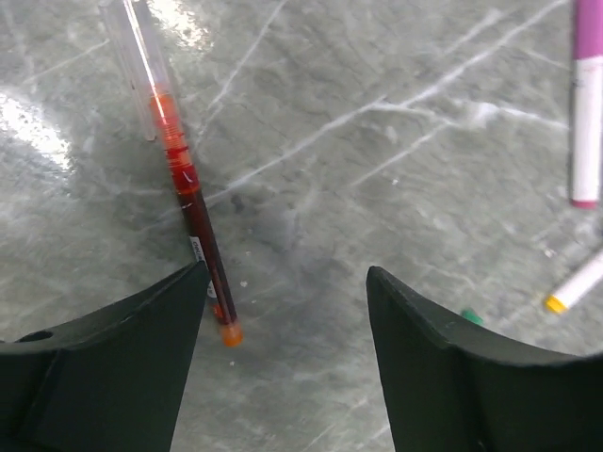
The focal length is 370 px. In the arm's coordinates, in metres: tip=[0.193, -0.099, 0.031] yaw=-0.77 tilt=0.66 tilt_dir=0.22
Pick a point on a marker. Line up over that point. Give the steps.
Marker: at (566, 297)
Where the gripper would land: (266, 250)
Offset right in the image ≈ 0.215 m
Offset up in the image ≈ -0.063 m
Image right, in the arm's axes = (cos(yaw), sin(yaw)) = (cos(-0.77), sin(-0.77)) = (0.718, -0.696)
Image up, in the arm's axes = (-sin(yaw), cos(yaw)) = (0.696, 0.718)
Move = offset right * image right + offset up * image up = 0.215 * (0.718, -0.696) + (-0.063) * (0.696, 0.718) = (0.111, -0.195) m
Target = tip + move = (0.193, -0.099) + (0.111, -0.195) = (0.304, -0.294) m
Distance to move = sqrt(0.111^2 + (-0.195)^2) = 0.224 m
Already lined up (within 0.02 m)? 0.224 >= 0.02, so no
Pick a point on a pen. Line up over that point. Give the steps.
Pen: at (128, 19)
Where the gripper would land: (266, 250)
Offset right in the image ≈ -0.048 m
Offset up in the image ≈ 0.091 m
Image right, in the arm's axes = (cos(yaw), sin(yaw)) = (cos(-0.77), sin(-0.77)) = (0.718, -0.696)
Image up, in the arm's axes = (-sin(yaw), cos(yaw)) = (0.696, 0.718)
Move = offset right * image right + offset up * image up = -0.048 * (0.718, -0.696) + 0.091 * (0.696, 0.718) = (0.029, 0.099) m
Target = tip + move = (0.193, -0.099) + (0.029, 0.099) = (0.222, 0.000) m
Distance to move = sqrt(0.029^2 + 0.099^2) = 0.103 m
Already lined up (within 0.02 m)? 0.103 >= 0.02, so no
